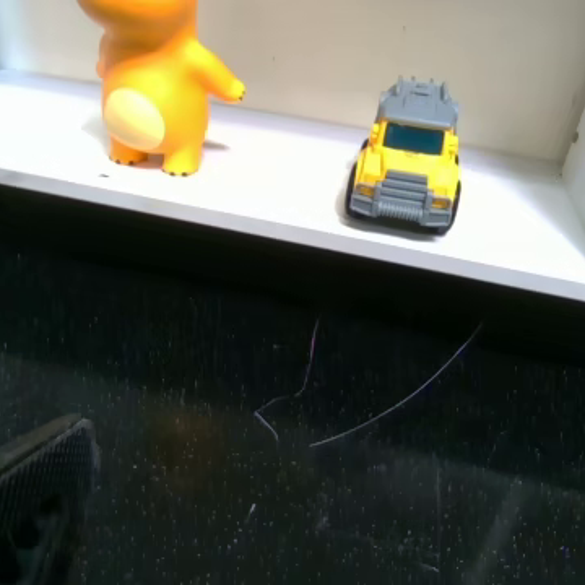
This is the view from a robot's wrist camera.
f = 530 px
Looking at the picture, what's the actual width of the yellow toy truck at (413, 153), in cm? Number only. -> 5.4
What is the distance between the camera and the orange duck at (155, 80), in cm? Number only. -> 30.4
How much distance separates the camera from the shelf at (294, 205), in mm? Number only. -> 324
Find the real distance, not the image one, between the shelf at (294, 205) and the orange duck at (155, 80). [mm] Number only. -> 108
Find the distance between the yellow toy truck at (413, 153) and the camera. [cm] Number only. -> 28.8
